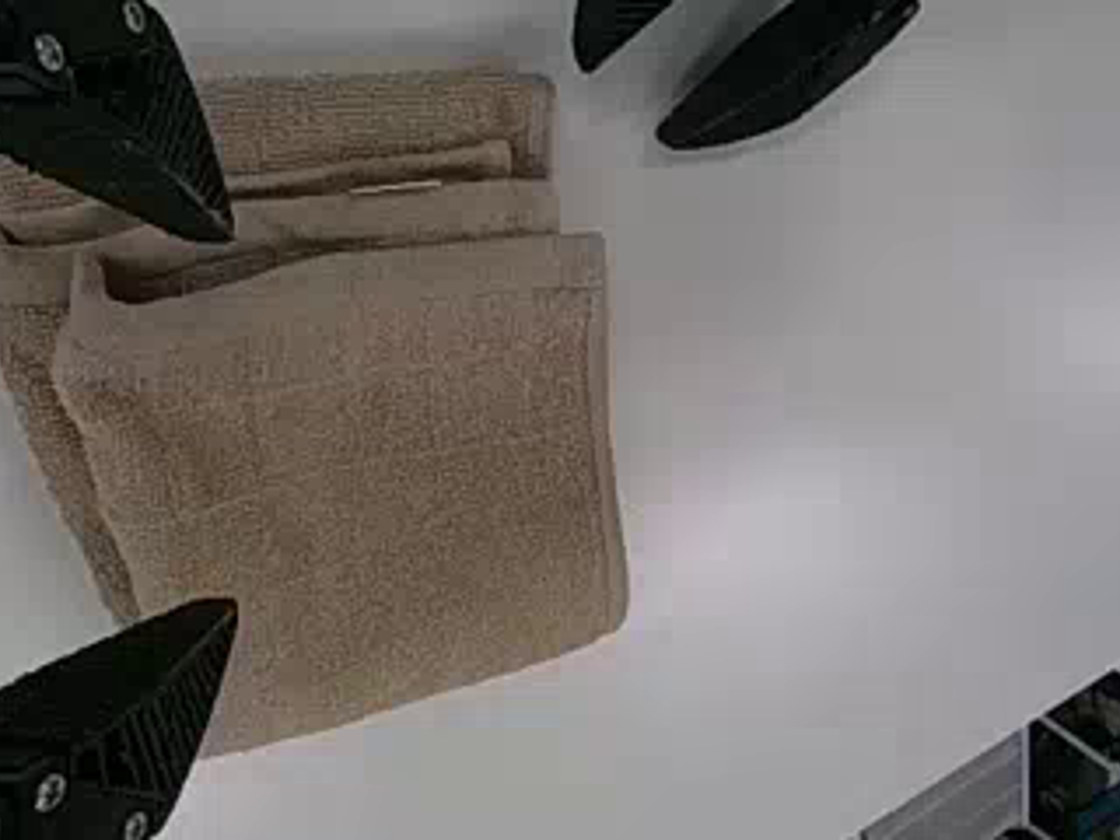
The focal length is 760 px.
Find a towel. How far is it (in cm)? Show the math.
Pixel: (309, 393)
Edges: (46, 479), (604, 305)
Size in pixels = sqrt((604 - 46)^2 + (479 - 305)^2) = 584 px
True size: about 18.2 cm
Depth = focal length * true size / size in pixels = 760 * 18.2 / 584 = 23.7 cm
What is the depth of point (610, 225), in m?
0.295
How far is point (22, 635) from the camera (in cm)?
25.2
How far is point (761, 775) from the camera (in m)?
0.411
